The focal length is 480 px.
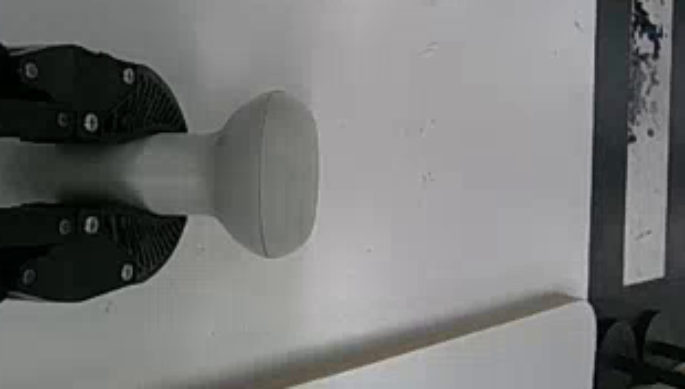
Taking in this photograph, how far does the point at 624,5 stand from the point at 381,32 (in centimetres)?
216.5

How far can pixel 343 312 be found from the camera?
296 millimetres

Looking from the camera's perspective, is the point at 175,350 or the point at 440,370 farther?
the point at 440,370

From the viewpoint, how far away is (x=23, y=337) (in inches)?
7.92

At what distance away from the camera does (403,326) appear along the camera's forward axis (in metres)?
0.325

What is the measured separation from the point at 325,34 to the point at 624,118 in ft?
7.014

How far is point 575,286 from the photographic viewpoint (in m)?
0.449

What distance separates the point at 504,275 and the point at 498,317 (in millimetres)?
33

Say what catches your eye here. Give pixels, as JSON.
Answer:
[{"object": "scanner", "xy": [268, 177]}]

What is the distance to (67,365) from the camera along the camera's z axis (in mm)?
211

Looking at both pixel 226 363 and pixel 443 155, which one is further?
pixel 443 155

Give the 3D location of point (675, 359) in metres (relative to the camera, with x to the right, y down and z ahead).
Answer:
(1.459, 0.722, 2.146)

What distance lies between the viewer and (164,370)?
23.6 centimetres

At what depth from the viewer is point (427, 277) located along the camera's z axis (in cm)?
33.6

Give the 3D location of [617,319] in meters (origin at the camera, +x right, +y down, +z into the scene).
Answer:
(1.165, 0.528, 2.062)

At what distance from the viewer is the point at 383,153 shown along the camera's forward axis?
307 millimetres

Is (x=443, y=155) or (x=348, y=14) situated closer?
(x=348, y=14)

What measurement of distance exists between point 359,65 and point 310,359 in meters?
0.178
